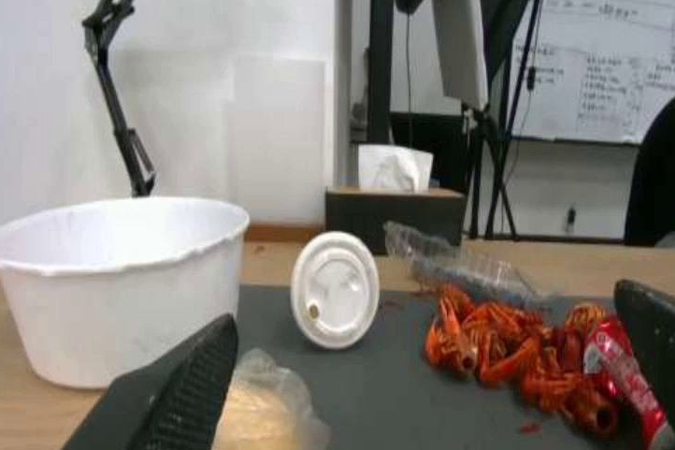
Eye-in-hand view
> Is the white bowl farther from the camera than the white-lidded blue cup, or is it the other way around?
the white-lidded blue cup
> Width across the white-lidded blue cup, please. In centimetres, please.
roughly 9.0 cm
